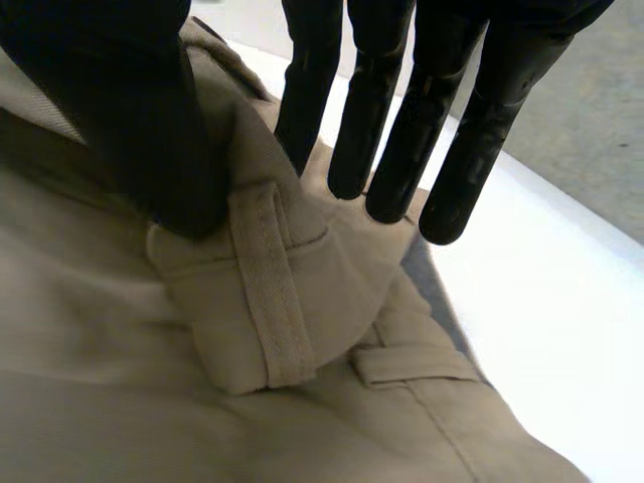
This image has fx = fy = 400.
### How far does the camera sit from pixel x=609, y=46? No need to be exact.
approx. 24 inches

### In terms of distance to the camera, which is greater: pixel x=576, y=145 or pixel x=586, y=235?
pixel x=576, y=145

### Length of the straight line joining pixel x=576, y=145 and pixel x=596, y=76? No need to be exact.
approx. 4 inches

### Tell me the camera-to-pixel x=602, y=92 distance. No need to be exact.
approx. 24 inches

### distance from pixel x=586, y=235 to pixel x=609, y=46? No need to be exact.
approx. 12 inches

